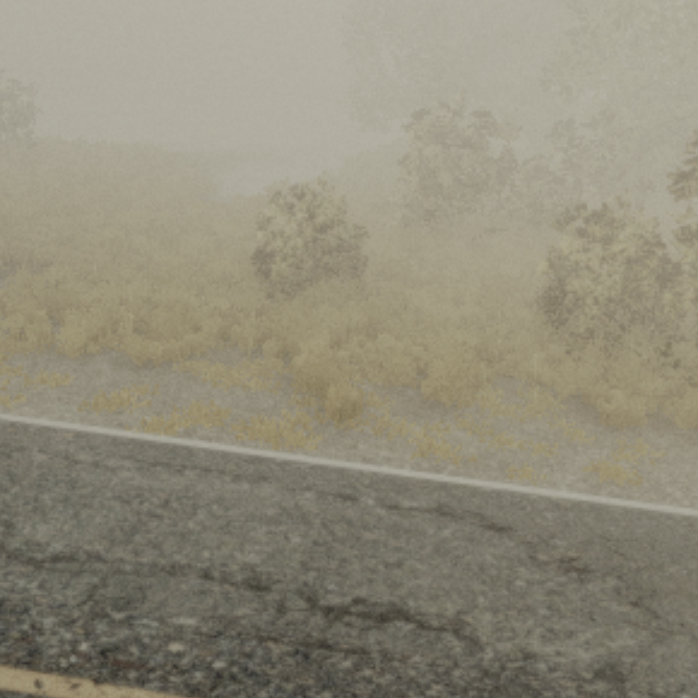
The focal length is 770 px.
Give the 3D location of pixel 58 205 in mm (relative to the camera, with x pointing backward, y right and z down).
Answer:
(-19869, -6734, -3330)

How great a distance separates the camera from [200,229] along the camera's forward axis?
18.6 metres

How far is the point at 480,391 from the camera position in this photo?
10.7 m

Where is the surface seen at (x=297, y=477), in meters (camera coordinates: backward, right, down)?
(-7.96, -0.49, 1.34)

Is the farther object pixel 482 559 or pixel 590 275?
pixel 590 275

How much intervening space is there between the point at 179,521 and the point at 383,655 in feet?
8.27

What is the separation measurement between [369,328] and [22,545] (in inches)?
294

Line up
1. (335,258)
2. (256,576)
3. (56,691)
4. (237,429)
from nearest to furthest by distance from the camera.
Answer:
(56,691), (256,576), (237,429), (335,258)

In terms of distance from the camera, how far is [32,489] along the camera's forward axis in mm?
7615

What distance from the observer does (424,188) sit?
61.6 feet

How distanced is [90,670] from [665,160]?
22057 millimetres

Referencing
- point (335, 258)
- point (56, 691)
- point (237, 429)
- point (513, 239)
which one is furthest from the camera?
point (513, 239)

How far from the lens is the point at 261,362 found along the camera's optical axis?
11378 mm

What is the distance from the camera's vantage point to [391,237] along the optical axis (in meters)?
18.9

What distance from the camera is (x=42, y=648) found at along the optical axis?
553 centimetres

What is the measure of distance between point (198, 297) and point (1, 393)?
441cm

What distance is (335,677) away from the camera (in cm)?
520

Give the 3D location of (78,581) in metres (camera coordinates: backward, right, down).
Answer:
(-6.25, -2.05, 1.82)

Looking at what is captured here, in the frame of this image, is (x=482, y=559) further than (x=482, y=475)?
No

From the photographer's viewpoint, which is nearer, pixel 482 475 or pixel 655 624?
pixel 655 624
